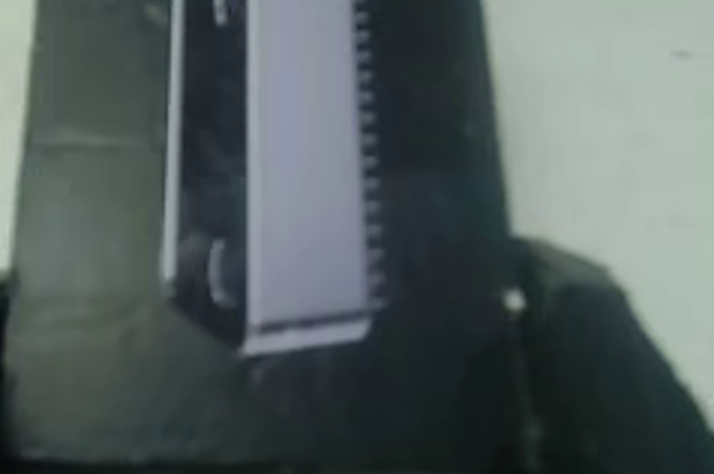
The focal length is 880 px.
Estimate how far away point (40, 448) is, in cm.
8.7
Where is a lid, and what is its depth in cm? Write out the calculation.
Location: (259, 76)
Endpoints: (30, 79), (489, 92)
Size in the image = sqrt((489 - 30)^2 + (92 - 79)^2) = 459 px
Real size: about 5.4 cm
Depth = focal length * real size / size in the image = 880 * 5.4 / 459 = 10.4 cm
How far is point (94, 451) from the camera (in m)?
0.087
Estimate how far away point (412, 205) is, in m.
0.100
